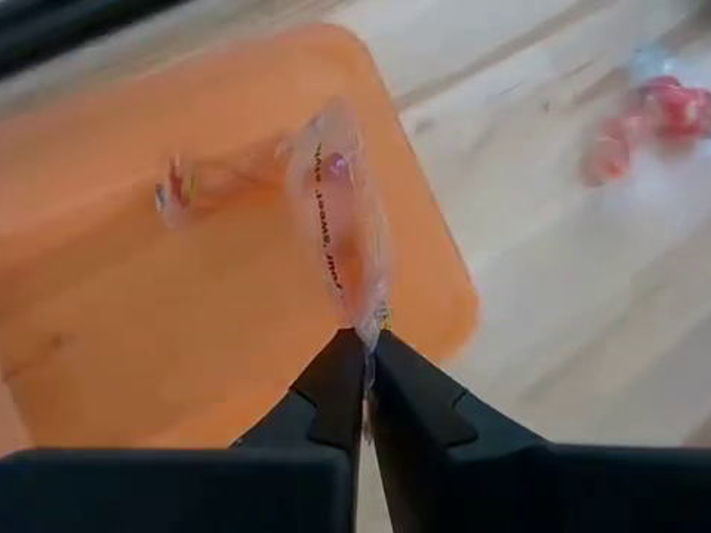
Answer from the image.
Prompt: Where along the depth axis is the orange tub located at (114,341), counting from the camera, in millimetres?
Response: It's 197 mm away.

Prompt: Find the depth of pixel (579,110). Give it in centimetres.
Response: 26.9 cm from the camera.

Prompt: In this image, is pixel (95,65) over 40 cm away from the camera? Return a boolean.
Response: False

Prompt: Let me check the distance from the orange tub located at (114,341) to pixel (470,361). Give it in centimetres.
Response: Estimated: 16.3 cm.

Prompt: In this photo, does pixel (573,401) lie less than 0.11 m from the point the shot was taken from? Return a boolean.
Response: False

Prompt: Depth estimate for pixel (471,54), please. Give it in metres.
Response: The depth is 0.256 m.

